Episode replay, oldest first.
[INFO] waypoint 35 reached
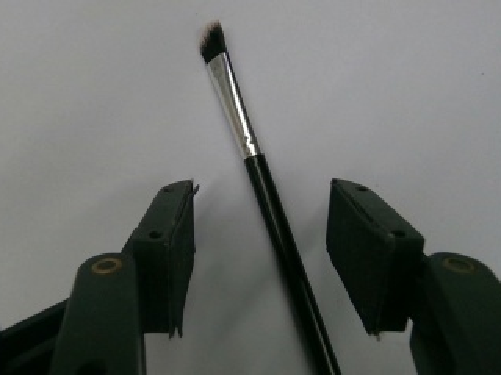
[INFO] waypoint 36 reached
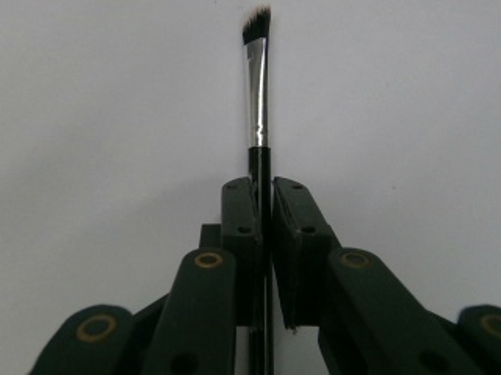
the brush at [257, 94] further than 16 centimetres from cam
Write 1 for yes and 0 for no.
0
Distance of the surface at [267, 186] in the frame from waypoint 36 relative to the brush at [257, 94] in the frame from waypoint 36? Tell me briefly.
They're about 4.0 centimetres apart.
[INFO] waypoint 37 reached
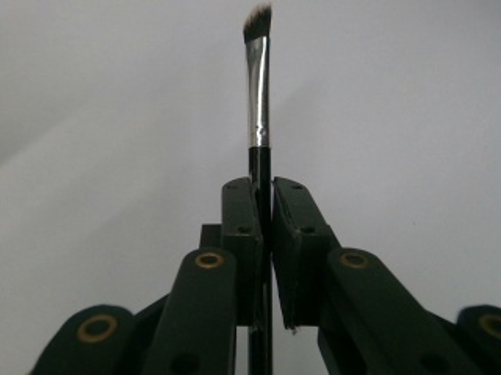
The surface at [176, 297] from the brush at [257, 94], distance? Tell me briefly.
Estimated: 6.7 centimetres.
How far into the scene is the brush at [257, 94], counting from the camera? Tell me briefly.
The brush at [257, 94] sits about 10.3 centimetres away.
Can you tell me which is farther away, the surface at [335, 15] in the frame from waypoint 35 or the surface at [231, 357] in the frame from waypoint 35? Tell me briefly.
The surface at [335, 15] in the frame from waypoint 35, by depth.
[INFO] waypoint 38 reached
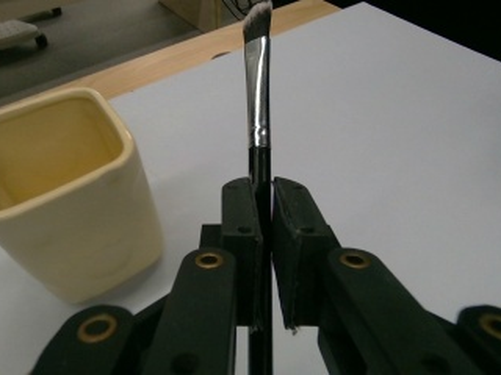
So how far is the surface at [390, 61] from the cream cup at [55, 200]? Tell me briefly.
Around 42.5 centimetres, point to point.
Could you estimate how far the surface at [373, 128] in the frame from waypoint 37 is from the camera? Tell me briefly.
About 18.2 centimetres from the camera.
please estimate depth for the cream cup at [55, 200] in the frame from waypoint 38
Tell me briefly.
Somewhere near 14.9 centimetres.
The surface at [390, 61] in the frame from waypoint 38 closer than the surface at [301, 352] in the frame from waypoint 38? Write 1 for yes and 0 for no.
0
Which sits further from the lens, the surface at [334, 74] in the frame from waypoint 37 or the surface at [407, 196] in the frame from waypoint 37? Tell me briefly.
The surface at [334, 74] in the frame from waypoint 37 is farther.
